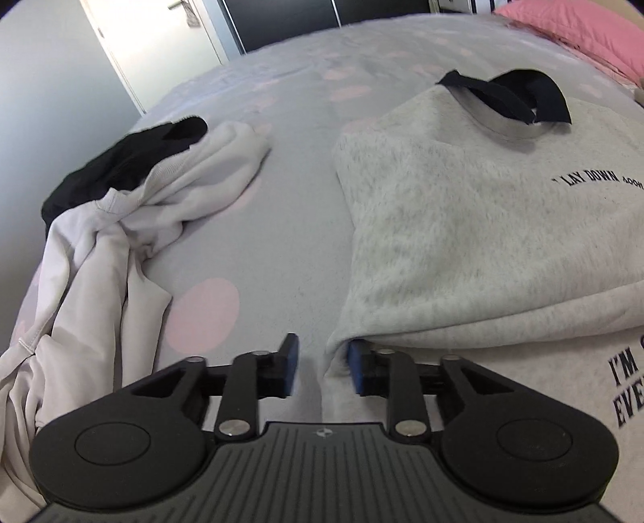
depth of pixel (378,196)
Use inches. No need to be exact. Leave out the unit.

8

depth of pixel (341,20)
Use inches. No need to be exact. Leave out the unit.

61

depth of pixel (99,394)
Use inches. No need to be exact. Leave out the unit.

6

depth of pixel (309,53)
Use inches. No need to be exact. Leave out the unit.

28

